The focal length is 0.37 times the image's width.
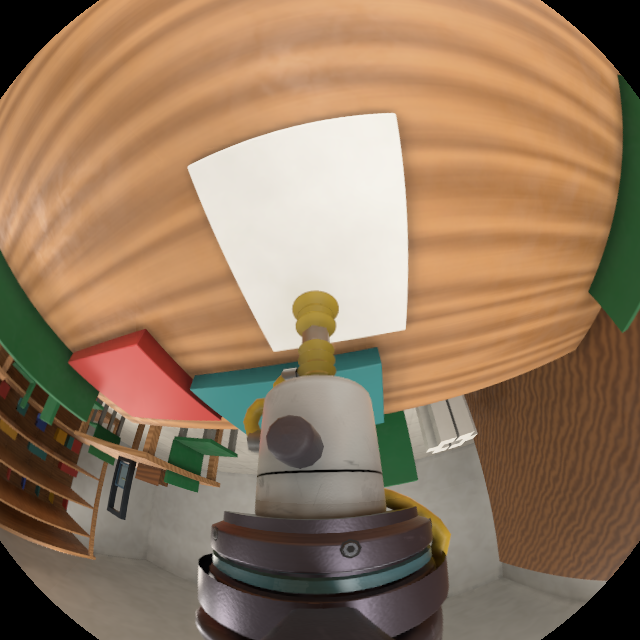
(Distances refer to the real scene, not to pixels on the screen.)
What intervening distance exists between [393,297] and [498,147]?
0.606 feet

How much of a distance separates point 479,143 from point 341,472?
0.779 ft

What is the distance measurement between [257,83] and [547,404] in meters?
0.98

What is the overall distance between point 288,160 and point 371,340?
0.22 meters

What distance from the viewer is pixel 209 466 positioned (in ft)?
5.90

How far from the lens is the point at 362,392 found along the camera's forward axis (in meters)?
0.07

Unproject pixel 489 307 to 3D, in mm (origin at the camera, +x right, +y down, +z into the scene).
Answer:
(220, -16, 248)

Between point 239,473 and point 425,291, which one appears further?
point 239,473

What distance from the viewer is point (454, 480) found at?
3388 millimetres

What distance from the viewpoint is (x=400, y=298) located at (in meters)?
0.23

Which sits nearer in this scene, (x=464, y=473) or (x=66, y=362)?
(x=66, y=362)

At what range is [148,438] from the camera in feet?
4.07

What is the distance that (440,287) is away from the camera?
0.747ft

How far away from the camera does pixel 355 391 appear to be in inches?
2.79

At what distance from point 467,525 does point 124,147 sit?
5638mm

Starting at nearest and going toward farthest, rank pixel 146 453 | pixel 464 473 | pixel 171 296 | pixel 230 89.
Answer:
pixel 230 89 < pixel 171 296 < pixel 146 453 < pixel 464 473

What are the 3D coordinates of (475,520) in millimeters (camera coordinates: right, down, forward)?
(3001, 3869, 2599)

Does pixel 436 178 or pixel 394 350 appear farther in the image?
pixel 394 350

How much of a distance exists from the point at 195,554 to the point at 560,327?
23.018 feet

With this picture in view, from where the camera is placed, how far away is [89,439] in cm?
123.5

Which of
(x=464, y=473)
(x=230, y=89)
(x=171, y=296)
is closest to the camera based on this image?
(x=230, y=89)

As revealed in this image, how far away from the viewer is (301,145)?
0.13 m

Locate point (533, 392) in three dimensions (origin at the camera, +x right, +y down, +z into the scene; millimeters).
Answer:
(753, 256, 554)
